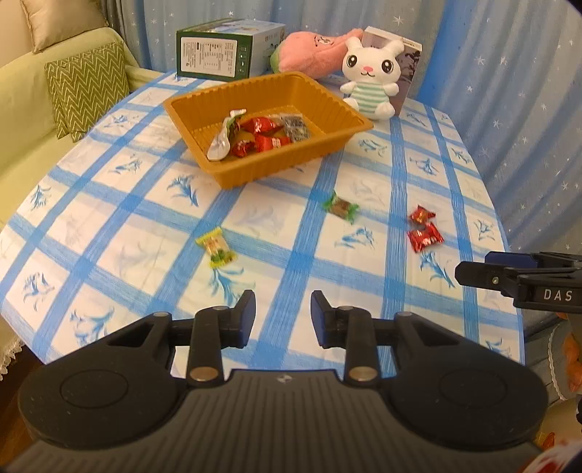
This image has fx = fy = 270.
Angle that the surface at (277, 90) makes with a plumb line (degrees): 14°
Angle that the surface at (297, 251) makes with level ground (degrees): 0°
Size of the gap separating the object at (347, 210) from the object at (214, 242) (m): 0.133 m
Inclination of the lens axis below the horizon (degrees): 54°
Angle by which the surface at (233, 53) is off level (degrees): 87°
